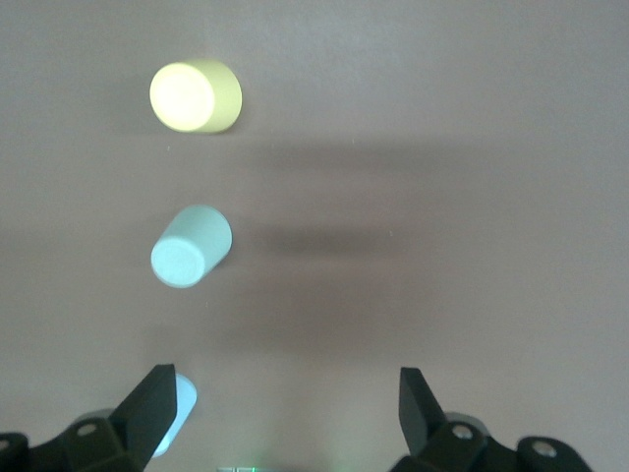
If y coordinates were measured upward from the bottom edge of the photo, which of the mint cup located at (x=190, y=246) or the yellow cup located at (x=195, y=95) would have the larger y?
The yellow cup.
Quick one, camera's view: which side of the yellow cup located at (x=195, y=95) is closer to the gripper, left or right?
Right.
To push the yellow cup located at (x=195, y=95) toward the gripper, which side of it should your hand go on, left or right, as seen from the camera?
Left.
